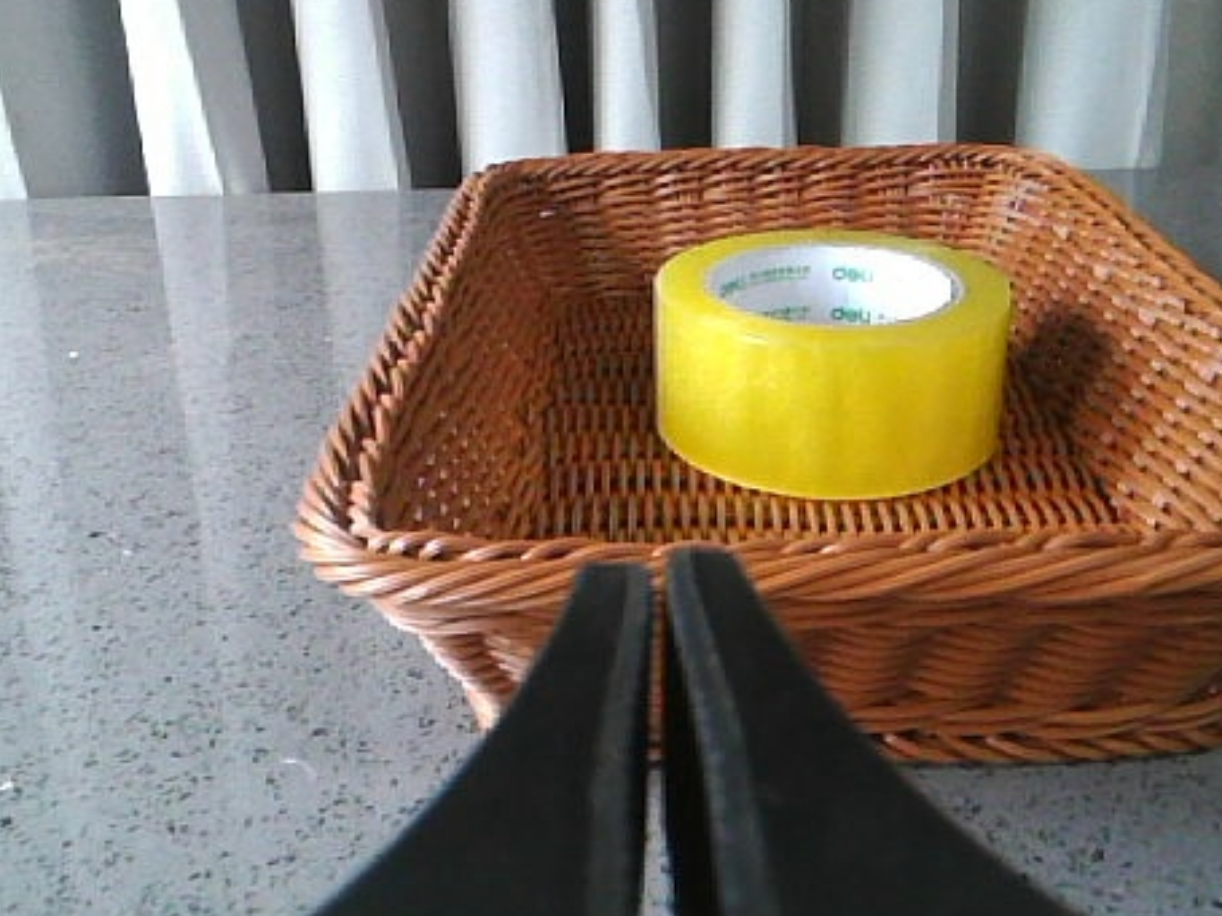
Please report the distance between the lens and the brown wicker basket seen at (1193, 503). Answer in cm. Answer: approximately 35.1cm
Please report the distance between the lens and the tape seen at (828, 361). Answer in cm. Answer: approximately 37.2cm
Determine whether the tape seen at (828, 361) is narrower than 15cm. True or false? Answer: true
